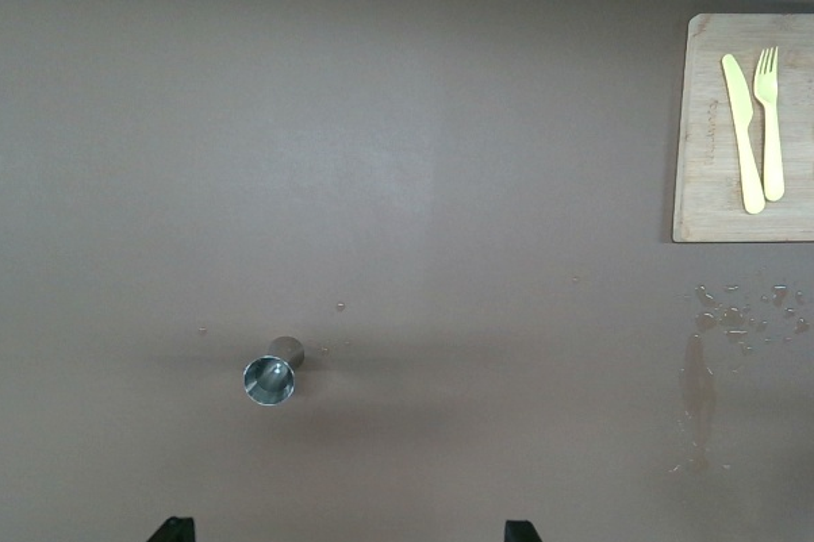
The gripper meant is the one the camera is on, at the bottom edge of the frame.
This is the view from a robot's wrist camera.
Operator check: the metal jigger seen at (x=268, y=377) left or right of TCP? left
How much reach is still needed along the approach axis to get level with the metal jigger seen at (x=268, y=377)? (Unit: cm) 35.3 cm
